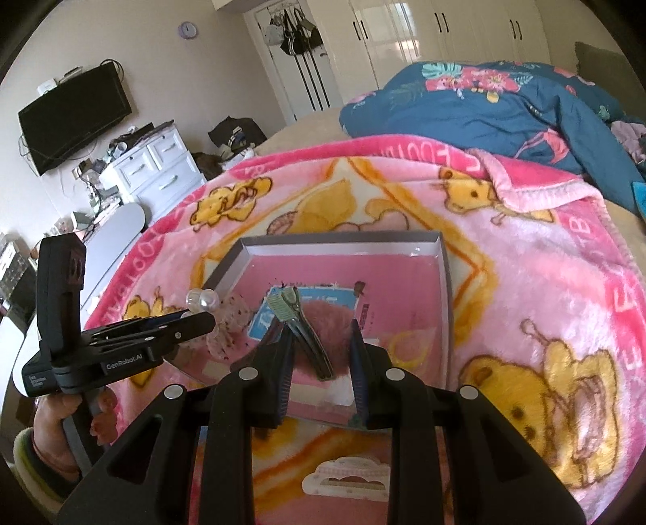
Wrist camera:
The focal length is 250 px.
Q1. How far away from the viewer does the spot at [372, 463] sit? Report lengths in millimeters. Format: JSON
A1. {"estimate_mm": 134}

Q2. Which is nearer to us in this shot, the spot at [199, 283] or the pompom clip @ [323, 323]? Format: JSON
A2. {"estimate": "pompom clip @ [323, 323]"}

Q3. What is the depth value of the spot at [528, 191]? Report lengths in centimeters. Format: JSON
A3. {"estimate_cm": 28.8}

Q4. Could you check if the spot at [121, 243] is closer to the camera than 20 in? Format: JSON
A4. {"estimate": false}

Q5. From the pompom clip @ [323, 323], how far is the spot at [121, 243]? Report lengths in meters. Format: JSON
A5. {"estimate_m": 1.325}

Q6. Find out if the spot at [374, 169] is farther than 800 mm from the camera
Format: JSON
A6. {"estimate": false}

